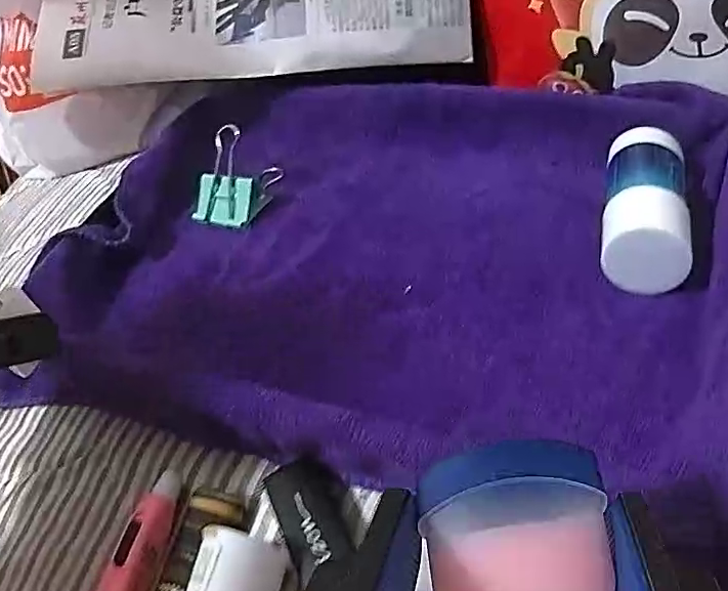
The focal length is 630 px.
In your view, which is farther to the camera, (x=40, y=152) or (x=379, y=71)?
(x=40, y=152)

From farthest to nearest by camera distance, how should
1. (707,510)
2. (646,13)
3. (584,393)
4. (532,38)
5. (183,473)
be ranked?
(532,38) > (646,13) > (183,473) > (584,393) > (707,510)

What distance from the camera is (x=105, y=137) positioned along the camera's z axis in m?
0.445

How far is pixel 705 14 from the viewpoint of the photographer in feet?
0.798

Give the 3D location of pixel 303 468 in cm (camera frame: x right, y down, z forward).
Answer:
(-2.2, 5.9, 21.1)

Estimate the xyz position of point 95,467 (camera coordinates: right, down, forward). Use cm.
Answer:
(-12.2, 7.1, 25.5)

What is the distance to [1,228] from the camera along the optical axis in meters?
0.463

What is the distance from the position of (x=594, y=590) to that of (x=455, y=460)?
0.035 m

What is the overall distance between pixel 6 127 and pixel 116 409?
0.328m

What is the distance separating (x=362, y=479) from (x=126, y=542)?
92 mm

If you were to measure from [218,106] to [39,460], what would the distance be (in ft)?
0.791

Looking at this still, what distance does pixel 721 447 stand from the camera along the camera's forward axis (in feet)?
0.480

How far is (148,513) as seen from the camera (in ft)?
0.703

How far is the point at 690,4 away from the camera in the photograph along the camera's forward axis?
244 mm

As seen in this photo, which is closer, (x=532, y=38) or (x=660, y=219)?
(x=660, y=219)

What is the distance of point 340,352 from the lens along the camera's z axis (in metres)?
0.255

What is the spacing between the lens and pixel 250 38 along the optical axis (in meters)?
0.353

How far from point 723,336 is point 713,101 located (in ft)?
0.450

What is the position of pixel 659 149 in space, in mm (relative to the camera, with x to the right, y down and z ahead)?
(125, -66, 246)

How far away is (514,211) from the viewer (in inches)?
11.34

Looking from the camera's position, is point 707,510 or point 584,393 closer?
point 707,510

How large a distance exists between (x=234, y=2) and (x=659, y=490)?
34.2 centimetres

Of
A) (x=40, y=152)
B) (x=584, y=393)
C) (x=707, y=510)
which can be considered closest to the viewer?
(x=707, y=510)
